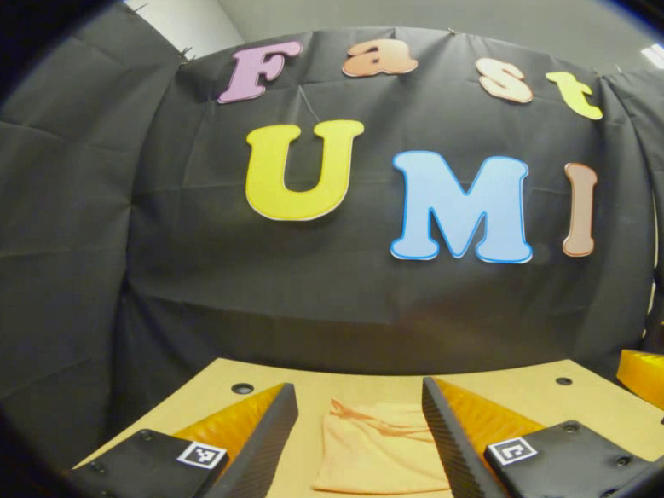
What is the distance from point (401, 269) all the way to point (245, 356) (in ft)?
1.799

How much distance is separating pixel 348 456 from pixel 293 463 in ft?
0.322

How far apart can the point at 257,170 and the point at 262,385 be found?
70.0cm

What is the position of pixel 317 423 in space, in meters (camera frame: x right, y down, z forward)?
(-0.040, 0.405, 0.456)

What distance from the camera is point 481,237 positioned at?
0.657 meters

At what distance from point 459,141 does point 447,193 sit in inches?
8.01

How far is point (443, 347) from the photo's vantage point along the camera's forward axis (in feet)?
2.175

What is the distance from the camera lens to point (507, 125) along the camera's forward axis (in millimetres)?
657

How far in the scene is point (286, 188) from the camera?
2.599 feet

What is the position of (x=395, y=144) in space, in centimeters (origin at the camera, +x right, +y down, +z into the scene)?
(17.5, -34.2, 71.4)

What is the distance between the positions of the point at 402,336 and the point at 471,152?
0.631 m

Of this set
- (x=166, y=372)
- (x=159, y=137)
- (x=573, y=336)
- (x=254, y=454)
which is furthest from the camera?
(x=159, y=137)

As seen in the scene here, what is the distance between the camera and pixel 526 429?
62mm

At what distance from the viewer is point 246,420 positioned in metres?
0.095

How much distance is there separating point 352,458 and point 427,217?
0.648 m

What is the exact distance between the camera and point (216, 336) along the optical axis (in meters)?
0.760

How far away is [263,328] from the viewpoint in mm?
737

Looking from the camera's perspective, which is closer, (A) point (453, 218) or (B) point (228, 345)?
(A) point (453, 218)

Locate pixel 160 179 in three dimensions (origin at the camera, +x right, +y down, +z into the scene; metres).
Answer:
(-0.655, -0.306, 0.860)

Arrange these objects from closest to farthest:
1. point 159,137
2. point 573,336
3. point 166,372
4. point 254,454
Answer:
point 254,454, point 573,336, point 166,372, point 159,137

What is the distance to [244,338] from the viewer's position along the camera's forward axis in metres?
0.746

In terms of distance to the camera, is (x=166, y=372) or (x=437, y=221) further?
(x=166, y=372)
